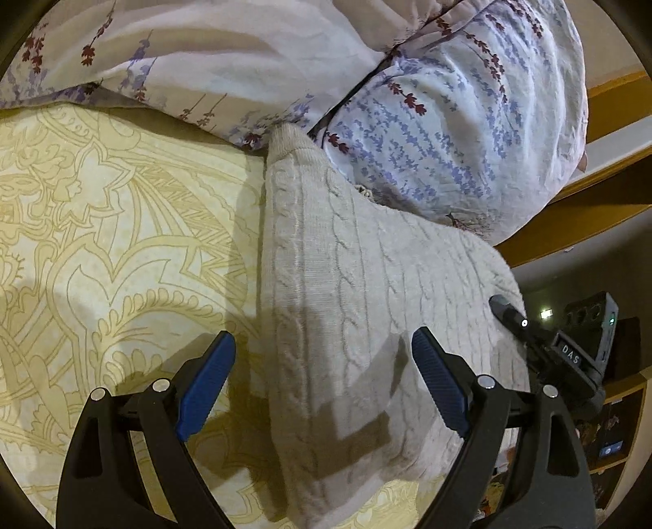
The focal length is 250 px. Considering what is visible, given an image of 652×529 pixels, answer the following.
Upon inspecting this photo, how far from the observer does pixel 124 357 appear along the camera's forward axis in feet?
0.253

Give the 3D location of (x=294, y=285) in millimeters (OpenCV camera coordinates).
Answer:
(-13, 9, 106)

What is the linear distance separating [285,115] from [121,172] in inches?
3.89

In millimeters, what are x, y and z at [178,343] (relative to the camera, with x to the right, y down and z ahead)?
(-67, 36, 97)

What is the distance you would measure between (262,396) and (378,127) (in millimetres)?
157

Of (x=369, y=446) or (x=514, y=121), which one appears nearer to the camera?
(x=369, y=446)

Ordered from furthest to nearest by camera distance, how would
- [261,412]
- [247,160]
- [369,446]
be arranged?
[247,160]
[261,412]
[369,446]

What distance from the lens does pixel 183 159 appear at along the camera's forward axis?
0.375ft

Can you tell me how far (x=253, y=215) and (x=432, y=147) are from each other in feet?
0.391

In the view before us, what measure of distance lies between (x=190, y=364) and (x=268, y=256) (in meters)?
0.059

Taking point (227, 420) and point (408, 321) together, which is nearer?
point (227, 420)

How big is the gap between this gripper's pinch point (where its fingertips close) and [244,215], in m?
0.079

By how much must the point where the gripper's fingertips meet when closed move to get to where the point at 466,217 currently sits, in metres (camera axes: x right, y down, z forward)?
(0.127, -0.077, 0.067)

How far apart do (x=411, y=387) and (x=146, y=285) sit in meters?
0.133

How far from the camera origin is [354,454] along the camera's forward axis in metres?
0.080

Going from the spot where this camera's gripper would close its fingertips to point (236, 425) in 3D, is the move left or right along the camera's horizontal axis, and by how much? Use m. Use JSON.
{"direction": "left", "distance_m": 0.041}

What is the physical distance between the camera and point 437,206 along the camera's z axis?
0.595 feet

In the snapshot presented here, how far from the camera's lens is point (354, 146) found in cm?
13.4

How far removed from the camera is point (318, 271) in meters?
0.110

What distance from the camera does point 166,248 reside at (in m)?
0.105

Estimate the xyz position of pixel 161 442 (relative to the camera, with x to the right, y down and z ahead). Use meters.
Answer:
(-0.040, 0.043, 0.040)

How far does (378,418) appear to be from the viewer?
0.297 ft

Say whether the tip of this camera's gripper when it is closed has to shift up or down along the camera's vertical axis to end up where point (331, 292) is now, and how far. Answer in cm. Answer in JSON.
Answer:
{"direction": "up", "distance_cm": 2.3}

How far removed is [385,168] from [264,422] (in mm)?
160

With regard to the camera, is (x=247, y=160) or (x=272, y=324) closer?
(x=272, y=324)

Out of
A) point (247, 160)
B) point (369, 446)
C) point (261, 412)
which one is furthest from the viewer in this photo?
point (247, 160)

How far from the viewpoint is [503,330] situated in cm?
14.9
